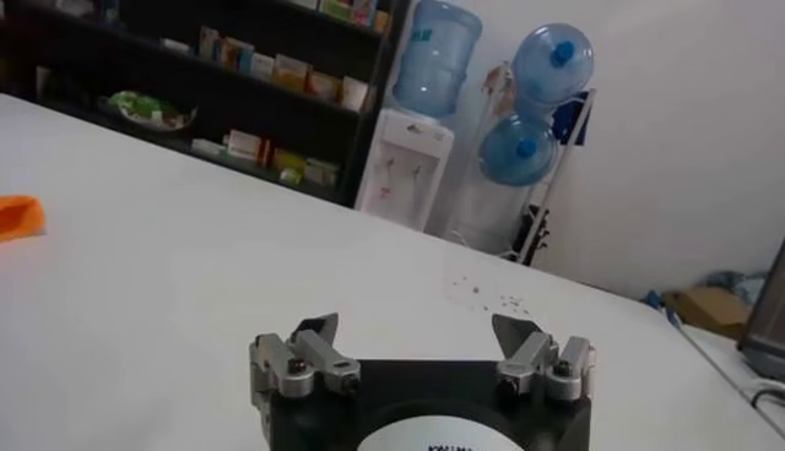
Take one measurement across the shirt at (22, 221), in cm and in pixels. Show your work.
Actual size ≈ 3.7 cm
Edge pixels: (22, 195), (22, 237)
Size in pixels = 237 − 195 = 42 px
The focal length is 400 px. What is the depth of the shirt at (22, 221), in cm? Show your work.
Distance = focal length × actual size / size in pixels = 400 × 3.7 / 42 = 35.2 cm
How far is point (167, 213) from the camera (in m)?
0.48
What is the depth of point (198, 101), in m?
1.90
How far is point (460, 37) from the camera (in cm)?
144.9
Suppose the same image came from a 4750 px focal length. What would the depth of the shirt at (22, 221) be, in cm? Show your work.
Distance = focal length × actual size / size in pixels = 4750 × 3.7 / 42 = 418.5 cm
